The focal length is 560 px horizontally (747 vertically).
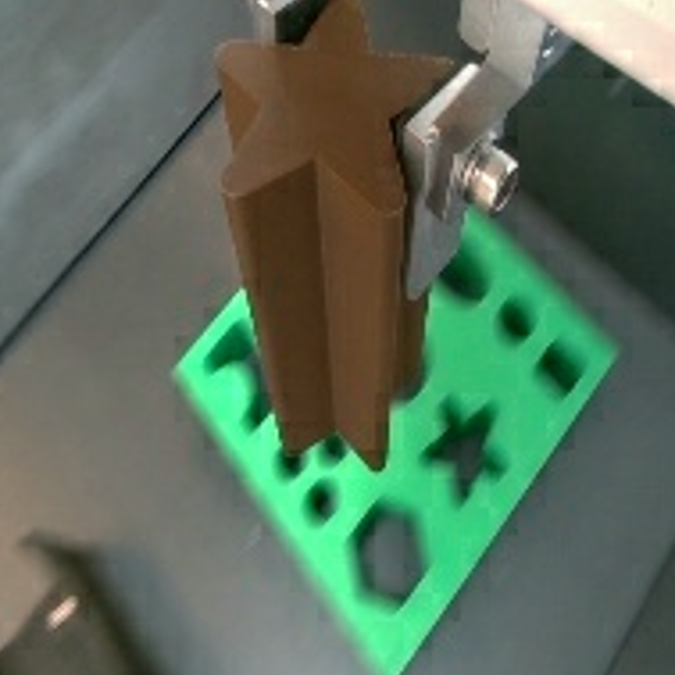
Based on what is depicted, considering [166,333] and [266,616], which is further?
[166,333]

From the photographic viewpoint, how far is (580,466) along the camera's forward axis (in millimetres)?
422

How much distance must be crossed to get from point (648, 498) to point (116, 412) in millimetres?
426

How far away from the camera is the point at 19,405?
492 millimetres

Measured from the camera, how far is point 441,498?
1.247 ft

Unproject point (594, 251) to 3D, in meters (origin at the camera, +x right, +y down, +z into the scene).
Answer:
(0.215, -0.054, 0.462)

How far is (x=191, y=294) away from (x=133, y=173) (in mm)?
114

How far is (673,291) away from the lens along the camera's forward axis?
42.5 centimetres

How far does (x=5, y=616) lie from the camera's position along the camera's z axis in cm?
44.5

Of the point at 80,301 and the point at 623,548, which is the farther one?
the point at 80,301

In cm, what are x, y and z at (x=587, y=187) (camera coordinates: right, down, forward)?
(19.8, -8.9, 43.7)

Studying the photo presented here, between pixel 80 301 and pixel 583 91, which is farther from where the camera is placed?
pixel 80 301

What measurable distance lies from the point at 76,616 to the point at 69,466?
0.12 meters

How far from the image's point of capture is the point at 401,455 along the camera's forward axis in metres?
0.39

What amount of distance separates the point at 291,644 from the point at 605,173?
35.4cm

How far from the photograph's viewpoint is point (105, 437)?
0.47 metres

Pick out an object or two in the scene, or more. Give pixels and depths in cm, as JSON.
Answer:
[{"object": "green board", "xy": [426, 437], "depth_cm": 39.2}]

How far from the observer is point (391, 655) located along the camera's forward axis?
358 mm
